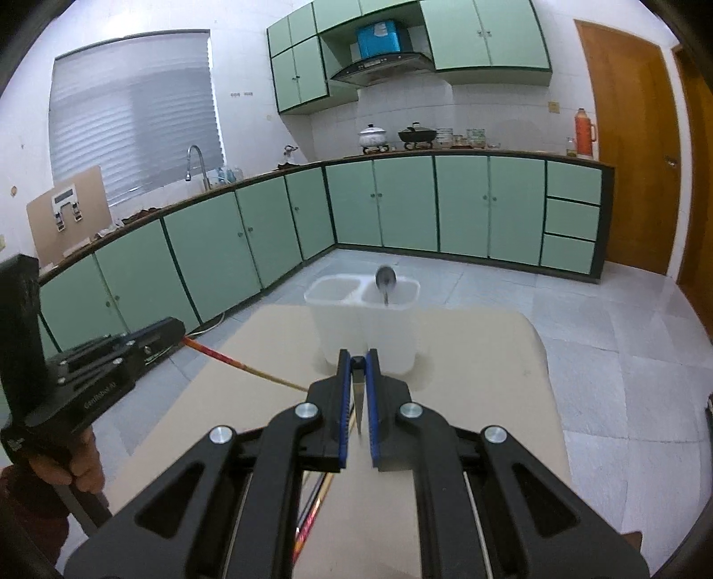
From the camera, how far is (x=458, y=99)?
165.8 cm

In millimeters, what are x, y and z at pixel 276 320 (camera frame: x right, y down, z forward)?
(-173, 60, 562)

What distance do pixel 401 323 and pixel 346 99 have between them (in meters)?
2.48

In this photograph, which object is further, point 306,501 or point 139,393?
point 139,393

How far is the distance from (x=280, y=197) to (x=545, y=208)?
1.75 m

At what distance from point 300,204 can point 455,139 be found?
4.033 feet

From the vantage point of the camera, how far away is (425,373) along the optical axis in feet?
1.24

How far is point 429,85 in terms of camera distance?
1.71 meters

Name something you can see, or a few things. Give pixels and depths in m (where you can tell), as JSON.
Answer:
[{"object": "black chopstick", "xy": [358, 401]}, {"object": "white two-compartment holder", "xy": [339, 321], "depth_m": 0.367}, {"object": "spoon", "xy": [386, 281], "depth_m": 0.381}]

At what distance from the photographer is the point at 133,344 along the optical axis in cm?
13.9

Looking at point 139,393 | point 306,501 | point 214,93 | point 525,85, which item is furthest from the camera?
point 214,93

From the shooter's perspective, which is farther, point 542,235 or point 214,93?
point 214,93

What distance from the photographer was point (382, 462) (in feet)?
0.20

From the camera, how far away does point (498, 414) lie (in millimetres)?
287

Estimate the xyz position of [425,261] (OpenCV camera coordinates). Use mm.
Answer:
(487, -224, 1944)

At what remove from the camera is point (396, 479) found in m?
0.24

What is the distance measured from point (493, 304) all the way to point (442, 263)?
59.7 cm

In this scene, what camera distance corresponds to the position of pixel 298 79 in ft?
6.00
